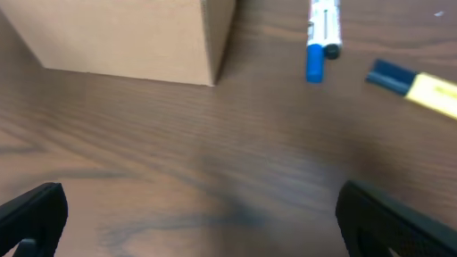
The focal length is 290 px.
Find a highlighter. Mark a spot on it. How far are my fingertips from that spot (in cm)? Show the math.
Where the fingertips would meet: at (197, 203), depth ≈ 9.5 cm
Highlighter: at (444, 96), depth ≈ 22.6 cm
Ahead = object depth − fingertip depth = 22.6 − 9.5 = 13.1 cm
Right of the fingertips ≈ 19.4 cm
Down from the fingertips ≈ -3.5 cm
Total distance = √(ahead² + right² + down²) = √(13.1² + 19.4² + (-3.5)²) = 23.7 cm
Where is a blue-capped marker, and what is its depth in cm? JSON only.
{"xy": [317, 26], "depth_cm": 29.2}
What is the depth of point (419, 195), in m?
0.196
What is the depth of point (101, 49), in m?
0.269
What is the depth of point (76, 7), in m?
0.233
